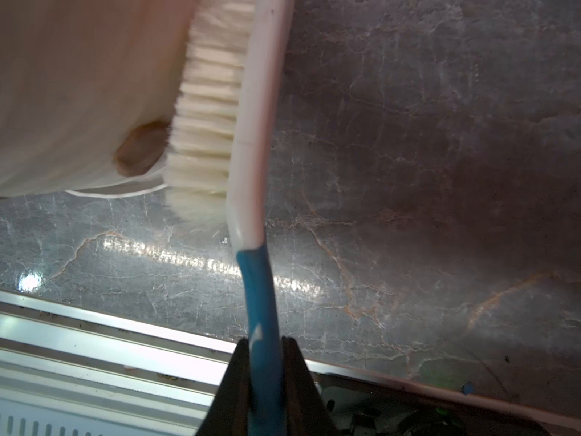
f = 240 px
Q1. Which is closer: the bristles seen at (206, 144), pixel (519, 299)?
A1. the bristles seen at (206, 144)

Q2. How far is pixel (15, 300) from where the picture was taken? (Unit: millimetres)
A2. 174 mm

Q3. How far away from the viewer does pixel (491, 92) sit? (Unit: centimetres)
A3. 19.9 cm

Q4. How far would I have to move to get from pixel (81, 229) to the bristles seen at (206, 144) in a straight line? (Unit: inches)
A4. 6.8 in

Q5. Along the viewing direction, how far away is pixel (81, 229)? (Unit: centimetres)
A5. 17.4 cm

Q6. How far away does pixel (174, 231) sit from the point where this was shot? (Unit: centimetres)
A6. 18.2 cm

